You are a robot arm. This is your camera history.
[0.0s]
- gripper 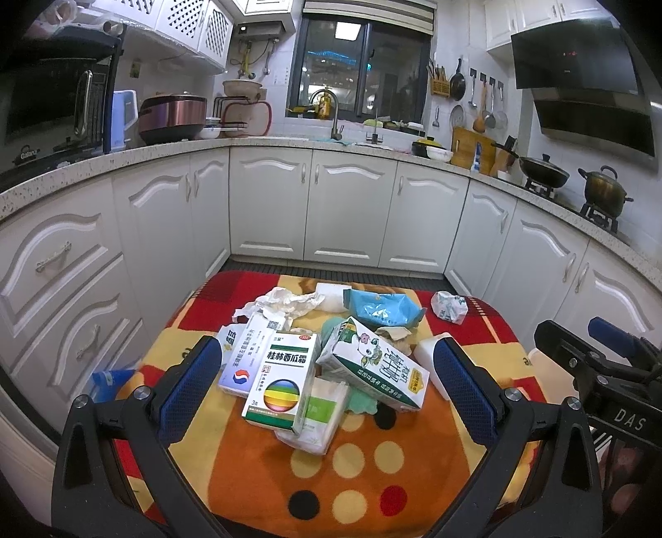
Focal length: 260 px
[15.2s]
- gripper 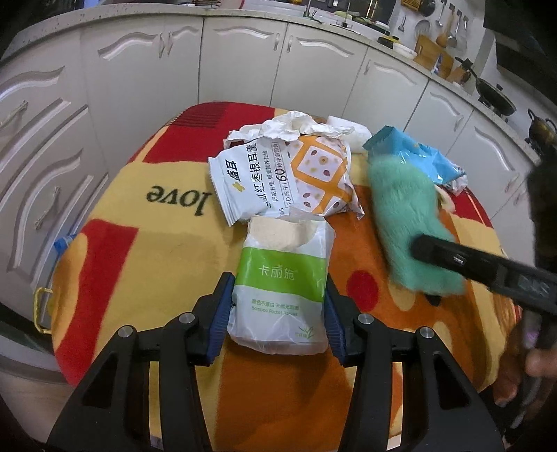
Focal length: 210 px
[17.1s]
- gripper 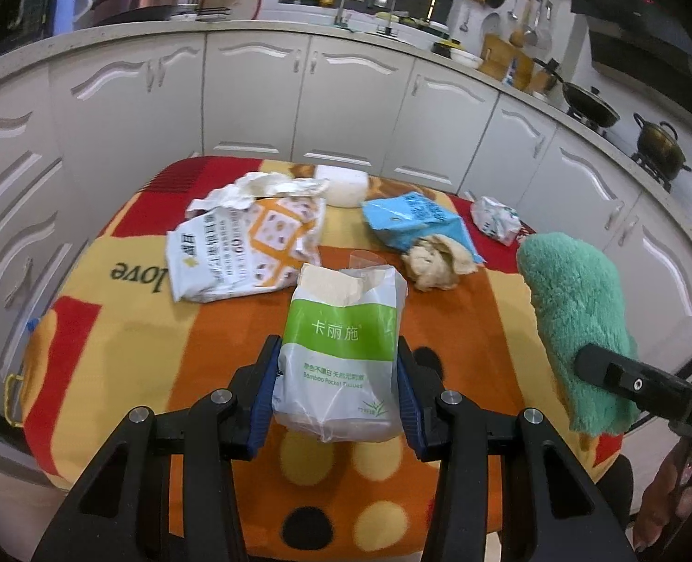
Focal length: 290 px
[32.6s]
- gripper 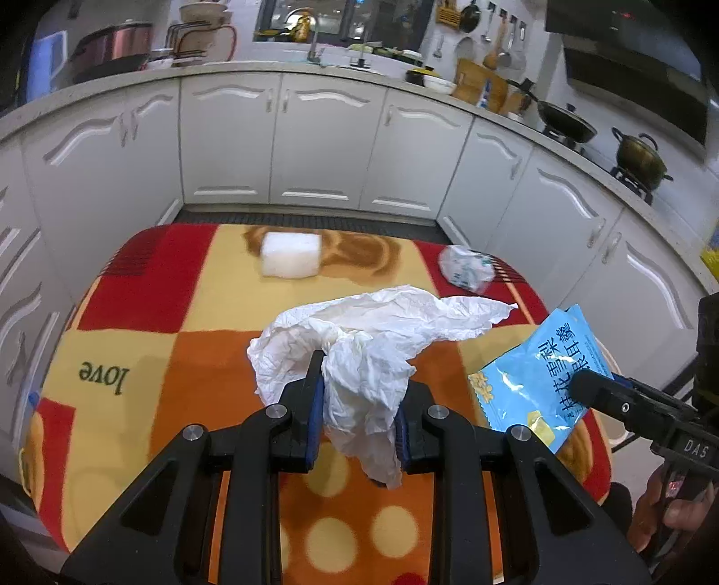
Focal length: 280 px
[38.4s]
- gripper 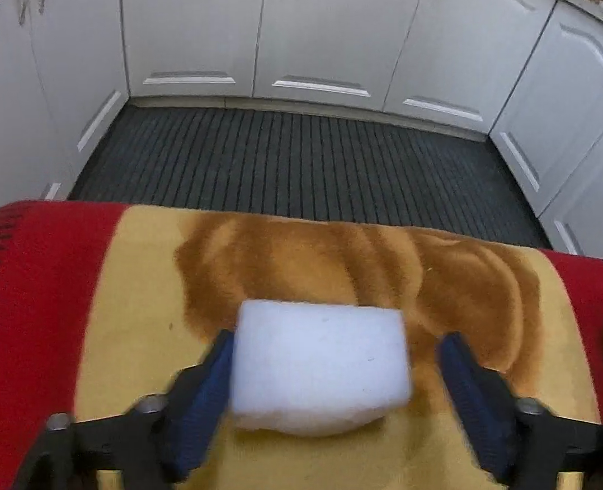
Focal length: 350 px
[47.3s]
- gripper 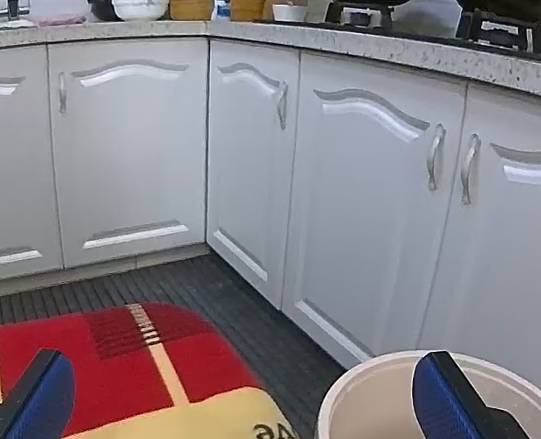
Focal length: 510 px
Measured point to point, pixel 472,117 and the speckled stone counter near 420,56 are 127 mm apart.
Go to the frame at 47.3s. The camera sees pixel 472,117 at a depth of 717 mm.
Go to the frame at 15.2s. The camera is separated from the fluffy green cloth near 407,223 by 137 mm.
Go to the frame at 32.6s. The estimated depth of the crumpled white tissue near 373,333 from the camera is 112 mm.
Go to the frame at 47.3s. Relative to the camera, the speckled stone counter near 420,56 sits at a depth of 753 mm.
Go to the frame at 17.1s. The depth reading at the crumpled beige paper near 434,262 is 218 mm.
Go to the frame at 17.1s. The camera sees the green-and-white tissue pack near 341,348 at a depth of 108 mm.
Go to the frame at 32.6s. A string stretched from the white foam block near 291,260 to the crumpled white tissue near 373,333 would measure 170 mm.
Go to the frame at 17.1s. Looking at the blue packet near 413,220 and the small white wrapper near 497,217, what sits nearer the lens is the blue packet.
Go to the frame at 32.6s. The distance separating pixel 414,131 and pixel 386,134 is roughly 139 mm.
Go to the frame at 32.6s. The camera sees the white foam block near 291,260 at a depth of 260 mm.
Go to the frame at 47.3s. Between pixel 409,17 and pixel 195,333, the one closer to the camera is pixel 195,333.
